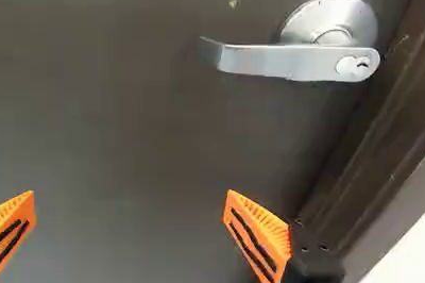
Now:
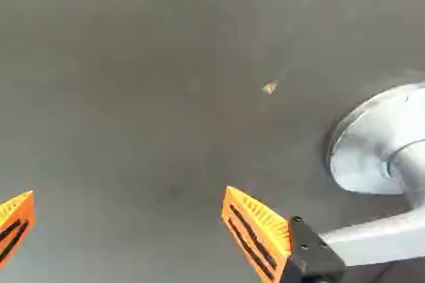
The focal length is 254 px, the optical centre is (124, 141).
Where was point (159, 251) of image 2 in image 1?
[160, 153]
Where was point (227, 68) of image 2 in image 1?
out of view
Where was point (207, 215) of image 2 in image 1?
[195, 116]
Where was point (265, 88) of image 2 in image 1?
[229, 4]
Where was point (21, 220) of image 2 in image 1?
on the gripper
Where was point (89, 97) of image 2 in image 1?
[112, 19]
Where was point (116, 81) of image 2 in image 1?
[131, 6]
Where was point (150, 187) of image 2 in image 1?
[153, 93]
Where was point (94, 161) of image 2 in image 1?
[113, 73]
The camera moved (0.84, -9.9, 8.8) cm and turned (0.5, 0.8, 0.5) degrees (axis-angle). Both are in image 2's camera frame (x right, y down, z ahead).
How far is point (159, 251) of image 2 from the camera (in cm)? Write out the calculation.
In image 1: (160, 153)
Lens distortion: small
Without the rotation = (160, 153) rotated by (-0.5, -0.8, -0.5) degrees = (157, 155)
Disparity in y = 155 − 251 = -96 px
Pixels from centre = 155 − 141 = 14 px
Depth = (focal length × move down − pixels from centre × move ahead) / disparity = (254 × (-9.9) − 14 × 8.8) / (-96) = (-2514.6 − 123.2) / (-96) = -2637.8 / (-96) = 27.5 cm
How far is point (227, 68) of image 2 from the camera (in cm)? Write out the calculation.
In image 1: out of view, so can't triangulate
Estimated depth ≈ 16.7 cm
